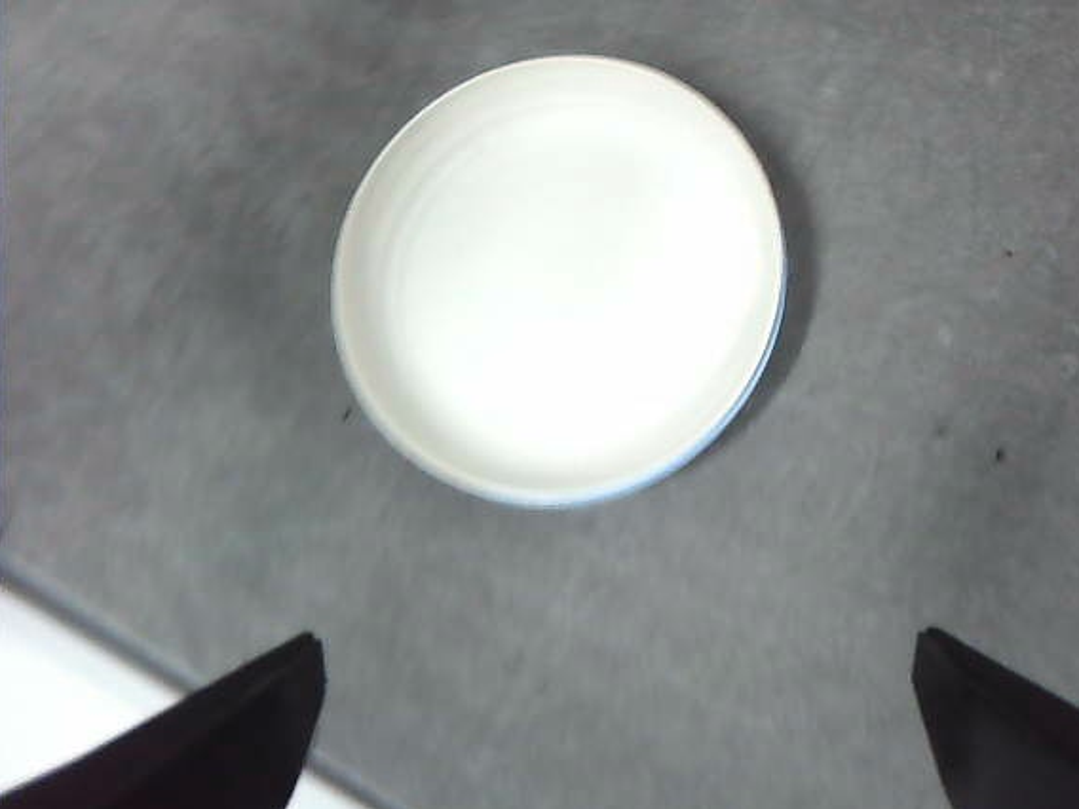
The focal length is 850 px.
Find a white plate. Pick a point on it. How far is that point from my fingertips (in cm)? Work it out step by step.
Where the fingertips would meet: pixel (626, 659), depth ~ 12.3 cm
White plate: pixel (559, 276), depth ~ 39.6 cm
Ahead = object depth - fingertip depth = 39.6 - 12.3 = 27.3 cm
Right of the fingertips ~ -2.9 cm
Down from the fingertips ~ -11.2 cm
Distance = sqrt(ahead**2 + right**2 + down**2) = sqrt(27.3**2 + (-2.9)**2 + (-11.2)**2) = 29.7 cm
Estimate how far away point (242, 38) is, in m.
0.475
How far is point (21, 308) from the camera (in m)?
0.483
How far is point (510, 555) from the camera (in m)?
0.395
